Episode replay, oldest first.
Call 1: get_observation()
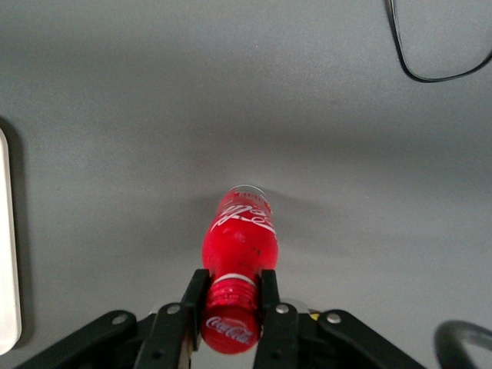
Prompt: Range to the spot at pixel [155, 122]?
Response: About 0.289 meters

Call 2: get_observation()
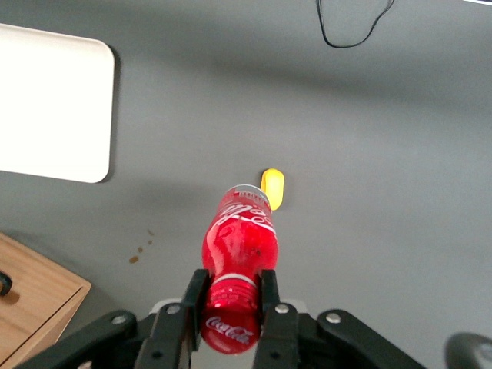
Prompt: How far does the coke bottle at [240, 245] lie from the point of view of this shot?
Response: About 0.157 meters

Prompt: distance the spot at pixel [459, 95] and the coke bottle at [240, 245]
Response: About 0.630 meters

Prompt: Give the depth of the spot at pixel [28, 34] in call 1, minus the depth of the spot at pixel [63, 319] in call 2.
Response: -0.271 meters

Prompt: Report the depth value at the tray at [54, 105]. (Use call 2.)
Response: About 0.560 meters

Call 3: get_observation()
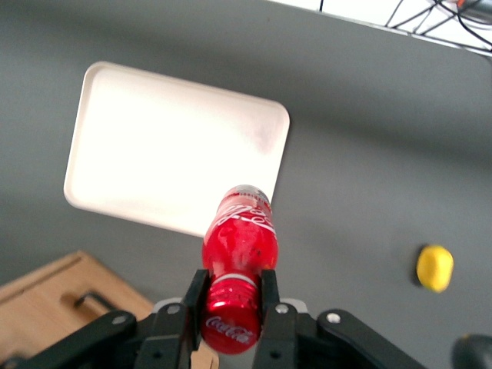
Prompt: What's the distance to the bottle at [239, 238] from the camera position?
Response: About 0.162 meters

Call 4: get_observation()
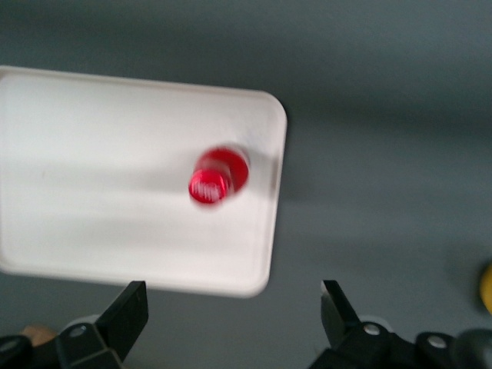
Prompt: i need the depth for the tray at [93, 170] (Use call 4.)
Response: About 0.385 meters

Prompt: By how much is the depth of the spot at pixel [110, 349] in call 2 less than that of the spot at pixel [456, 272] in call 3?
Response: 0.473 meters

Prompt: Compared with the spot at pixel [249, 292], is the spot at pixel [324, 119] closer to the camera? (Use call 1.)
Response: No

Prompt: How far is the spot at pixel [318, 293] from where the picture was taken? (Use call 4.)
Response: About 0.417 meters

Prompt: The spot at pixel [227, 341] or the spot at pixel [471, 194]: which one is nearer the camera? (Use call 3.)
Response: The spot at pixel [227, 341]

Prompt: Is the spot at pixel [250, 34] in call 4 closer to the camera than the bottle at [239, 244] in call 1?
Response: No

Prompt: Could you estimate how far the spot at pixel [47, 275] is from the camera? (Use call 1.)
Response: About 0.319 meters

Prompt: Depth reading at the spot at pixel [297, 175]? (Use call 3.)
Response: About 0.554 meters

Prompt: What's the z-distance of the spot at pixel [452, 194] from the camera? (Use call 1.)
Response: About 0.300 meters

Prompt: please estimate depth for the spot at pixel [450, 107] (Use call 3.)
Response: About 0.544 meters

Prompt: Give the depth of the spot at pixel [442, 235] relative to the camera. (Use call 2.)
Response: About 0.640 meters

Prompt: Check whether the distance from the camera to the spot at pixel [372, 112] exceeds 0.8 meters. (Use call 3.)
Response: No

